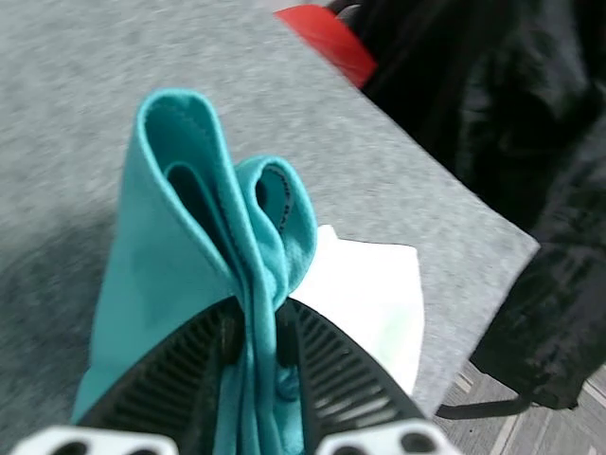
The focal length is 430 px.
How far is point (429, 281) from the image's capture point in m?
0.359

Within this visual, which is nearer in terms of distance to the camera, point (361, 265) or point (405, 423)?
point (405, 423)

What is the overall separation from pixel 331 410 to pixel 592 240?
59.0 centimetres

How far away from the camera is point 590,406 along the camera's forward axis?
1236 millimetres

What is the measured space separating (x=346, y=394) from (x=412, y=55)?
0.603 m

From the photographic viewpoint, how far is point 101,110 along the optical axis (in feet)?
1.085

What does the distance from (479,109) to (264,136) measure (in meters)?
0.333

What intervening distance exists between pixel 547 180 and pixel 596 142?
0.212ft

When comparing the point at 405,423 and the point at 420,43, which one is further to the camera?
the point at 420,43

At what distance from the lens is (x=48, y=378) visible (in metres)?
0.268

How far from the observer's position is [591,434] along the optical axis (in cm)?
120.8

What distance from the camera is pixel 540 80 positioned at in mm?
503

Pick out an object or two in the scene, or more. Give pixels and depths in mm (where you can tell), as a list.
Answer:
- teal shirt (151,256)
- red cloth (327,39)
- grey desk (85,85): 333 mm
- white cloth (375,295): 335 mm

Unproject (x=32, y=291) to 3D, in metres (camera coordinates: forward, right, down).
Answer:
(0.280, -0.171, 0.045)

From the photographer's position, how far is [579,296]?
22.78 inches

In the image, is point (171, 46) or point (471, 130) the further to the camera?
point (471, 130)

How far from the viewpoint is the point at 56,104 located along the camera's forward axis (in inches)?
12.70

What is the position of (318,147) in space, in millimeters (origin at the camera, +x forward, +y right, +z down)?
(372, 19, -65)
